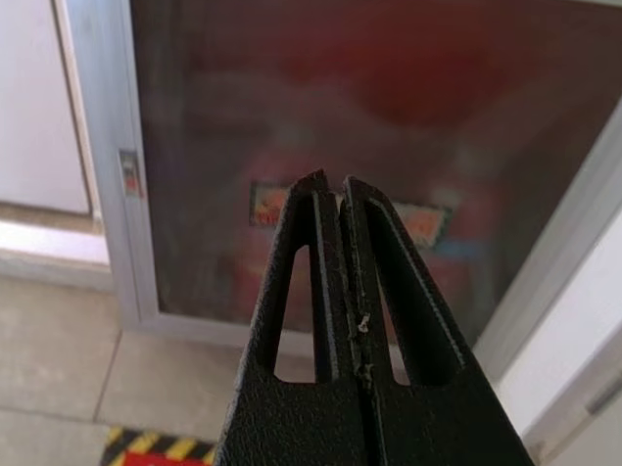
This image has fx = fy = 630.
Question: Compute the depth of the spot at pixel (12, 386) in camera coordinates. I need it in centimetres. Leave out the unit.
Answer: 123.5

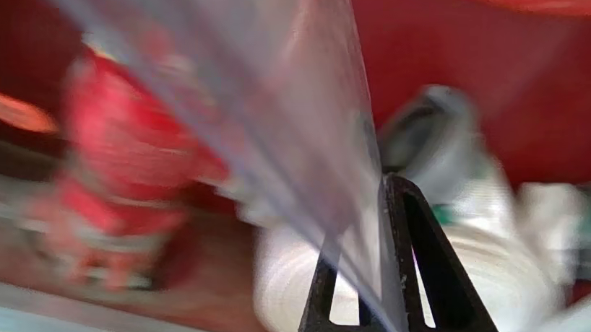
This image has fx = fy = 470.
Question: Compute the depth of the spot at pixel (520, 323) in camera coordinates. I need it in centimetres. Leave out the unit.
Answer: 42.5

